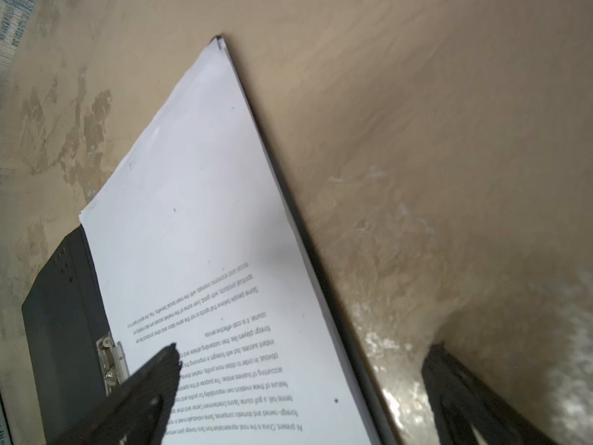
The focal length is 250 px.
Q1. In this picture, how far from the camera is the files at (200, 231)?
A1. 164 mm

Q2. What's the camera depth reading for pixel (442, 285)?
A2. 95 mm

Q3. I want to know how far pixel (489, 251) is from the camera.
A3. 87 mm

